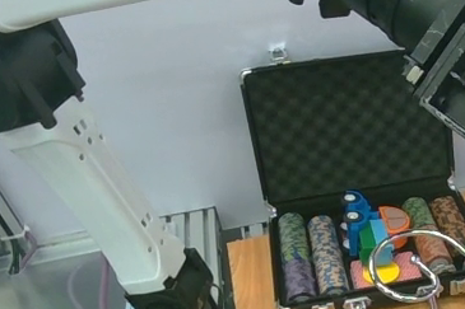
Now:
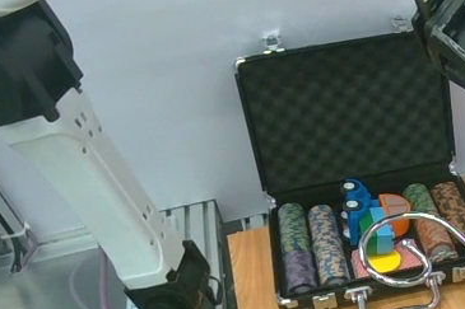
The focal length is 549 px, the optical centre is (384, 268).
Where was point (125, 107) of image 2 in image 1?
[130, 113]
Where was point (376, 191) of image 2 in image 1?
[376, 203]
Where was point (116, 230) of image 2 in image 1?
[114, 236]
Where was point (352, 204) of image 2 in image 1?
[352, 215]
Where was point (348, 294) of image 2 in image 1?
[347, 304]
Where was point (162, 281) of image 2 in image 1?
[159, 288]
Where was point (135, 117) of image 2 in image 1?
[140, 124]
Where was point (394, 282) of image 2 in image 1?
[392, 294]
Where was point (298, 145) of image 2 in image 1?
[300, 156]
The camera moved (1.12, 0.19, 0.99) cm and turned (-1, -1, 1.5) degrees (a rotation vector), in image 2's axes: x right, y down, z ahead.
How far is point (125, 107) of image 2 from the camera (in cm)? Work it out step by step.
Match in image 1: (130, 113)
Lens distortion: small
With the camera's turn undone = (130, 113) rotated by (1, 1, -1.5) degrees = (136, 110)
Disparity in x = 136 − 125 = 11 px
Pixels from centre = 136 − 384 = -248 px
Depth = (focal length × move right − pixels from centre × move ahead) / disparity = (549 × 1.12 − (-248) × 0.99) / 11 = (614.88 − (-245.52)) / 11 = 860.4 / 11 = 78.2 cm
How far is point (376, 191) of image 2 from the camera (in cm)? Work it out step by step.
Match in image 1: (376, 203)
Lens distortion: small
With the camera's turn undone = (376, 203) rotated by (1, 1, -1.5) degrees = (384, 193)
Disparity in x = 384 − 376 = 8 px, too small to triangulate
Depth by eye ≈ 82.9 cm
